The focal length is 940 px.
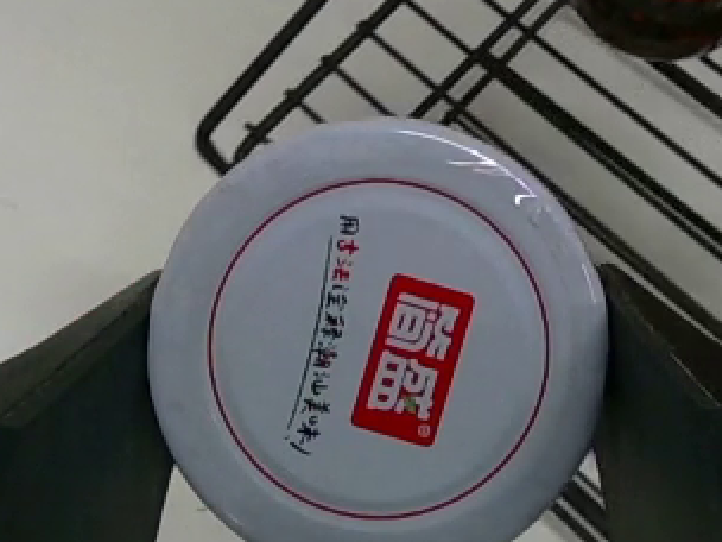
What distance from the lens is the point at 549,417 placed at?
0.12m

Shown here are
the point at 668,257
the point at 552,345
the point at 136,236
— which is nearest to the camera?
the point at 552,345

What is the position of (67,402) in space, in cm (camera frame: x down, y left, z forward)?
(1.3, 3.0, 10.1)

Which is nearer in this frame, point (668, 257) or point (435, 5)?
point (668, 257)

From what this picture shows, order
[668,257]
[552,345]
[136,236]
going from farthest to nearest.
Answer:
[136,236] > [668,257] > [552,345]

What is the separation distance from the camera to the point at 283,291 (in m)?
0.12

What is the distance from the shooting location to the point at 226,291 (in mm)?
126

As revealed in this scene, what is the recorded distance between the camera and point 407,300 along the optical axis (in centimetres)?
12.2

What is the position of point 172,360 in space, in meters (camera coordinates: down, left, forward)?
(0.011, 0.025, 0.127)

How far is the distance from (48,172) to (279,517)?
15.46 inches

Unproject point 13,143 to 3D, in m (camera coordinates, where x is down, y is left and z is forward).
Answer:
(-0.066, 0.179, 0.490)

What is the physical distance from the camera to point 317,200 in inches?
4.85

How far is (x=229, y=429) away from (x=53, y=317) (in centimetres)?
35.9

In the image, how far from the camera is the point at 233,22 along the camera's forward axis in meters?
0.49

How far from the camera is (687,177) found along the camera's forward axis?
435 millimetres

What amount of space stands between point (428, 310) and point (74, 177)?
39.3cm

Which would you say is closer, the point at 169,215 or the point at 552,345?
the point at 552,345

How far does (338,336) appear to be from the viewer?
0.12 meters

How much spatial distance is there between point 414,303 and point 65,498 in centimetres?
4.7

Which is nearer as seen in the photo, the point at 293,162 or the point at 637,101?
the point at 293,162

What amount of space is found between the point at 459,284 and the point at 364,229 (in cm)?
1.4

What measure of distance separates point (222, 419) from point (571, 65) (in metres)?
0.37

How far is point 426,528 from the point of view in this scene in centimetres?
12.7
